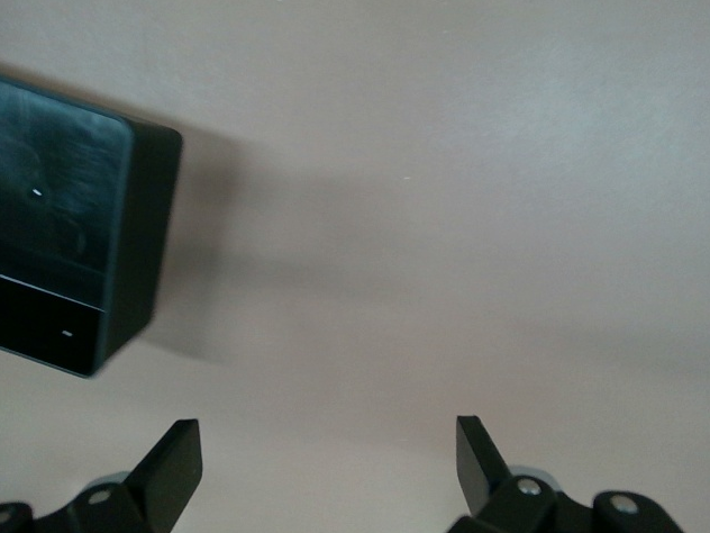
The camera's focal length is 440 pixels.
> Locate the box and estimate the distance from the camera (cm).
column 75, row 237, 45.6 cm
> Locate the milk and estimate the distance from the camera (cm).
I can't see the milk here.
